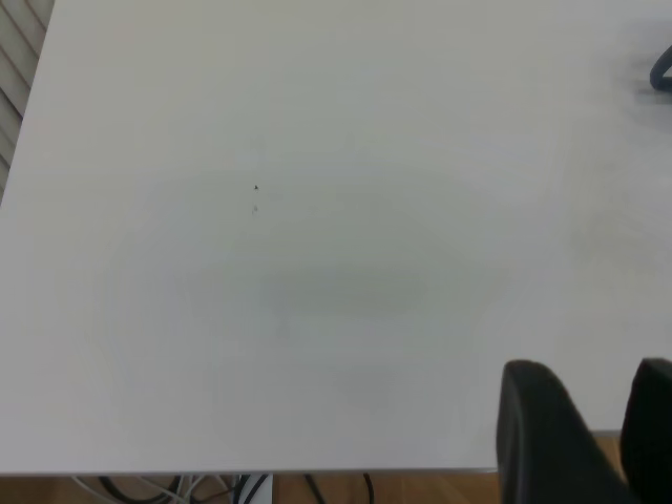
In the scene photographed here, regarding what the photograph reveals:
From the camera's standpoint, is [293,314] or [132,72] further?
[132,72]

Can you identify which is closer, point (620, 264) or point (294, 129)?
point (620, 264)

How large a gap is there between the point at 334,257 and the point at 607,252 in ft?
0.700

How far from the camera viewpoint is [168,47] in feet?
2.007

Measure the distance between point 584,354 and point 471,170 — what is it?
175 mm

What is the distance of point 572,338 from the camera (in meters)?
0.475

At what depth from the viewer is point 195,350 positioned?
47.7 cm

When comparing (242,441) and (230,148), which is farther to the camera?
(230,148)

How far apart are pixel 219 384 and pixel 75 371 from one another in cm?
10.7

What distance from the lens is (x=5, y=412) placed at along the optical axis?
46.0 cm

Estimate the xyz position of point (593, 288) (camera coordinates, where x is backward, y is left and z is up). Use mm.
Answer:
(-493, -191, -22)

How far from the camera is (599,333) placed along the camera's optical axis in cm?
47.6

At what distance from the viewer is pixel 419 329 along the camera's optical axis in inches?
18.90

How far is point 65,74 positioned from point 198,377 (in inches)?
12.88

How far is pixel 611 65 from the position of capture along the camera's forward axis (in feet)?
1.950

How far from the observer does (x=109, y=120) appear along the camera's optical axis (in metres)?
0.575

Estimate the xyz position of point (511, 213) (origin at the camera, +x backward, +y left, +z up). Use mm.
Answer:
(-525, -137, 38)

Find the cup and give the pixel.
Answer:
(659, 72)
